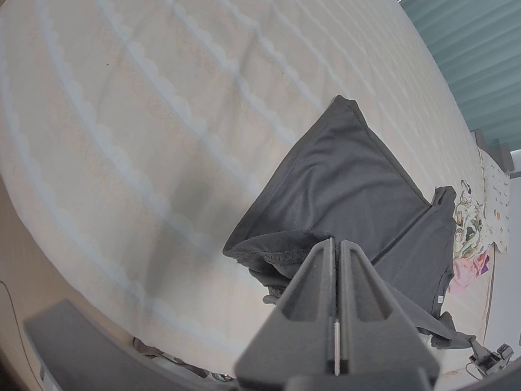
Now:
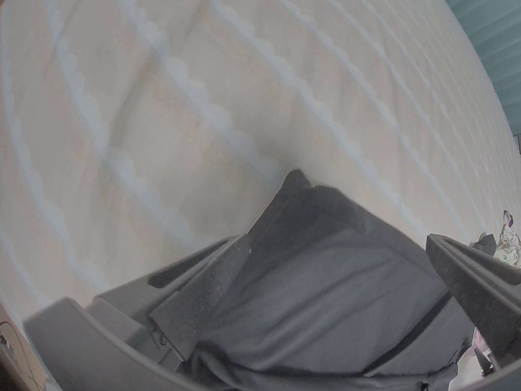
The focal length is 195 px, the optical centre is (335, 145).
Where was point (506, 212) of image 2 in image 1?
[464, 181]
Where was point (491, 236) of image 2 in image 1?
[450, 188]
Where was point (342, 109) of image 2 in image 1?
[347, 80]
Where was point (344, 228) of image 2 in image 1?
[355, 138]
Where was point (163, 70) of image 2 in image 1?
[260, 42]
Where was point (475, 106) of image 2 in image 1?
[430, 97]
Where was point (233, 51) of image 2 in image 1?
[292, 41]
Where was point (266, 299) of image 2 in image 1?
[321, 168]
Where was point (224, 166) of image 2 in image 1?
[296, 96]
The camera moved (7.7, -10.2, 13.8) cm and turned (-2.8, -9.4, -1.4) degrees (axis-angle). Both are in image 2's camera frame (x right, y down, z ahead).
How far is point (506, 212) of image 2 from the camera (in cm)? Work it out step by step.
In image 1: (464, 181)
Lens distortion: too large to triangulate
Depth ≈ 54.9 cm
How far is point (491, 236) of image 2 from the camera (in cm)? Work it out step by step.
In image 1: (450, 188)
Lens distortion: too large to triangulate
Depth ≈ 36.8 cm
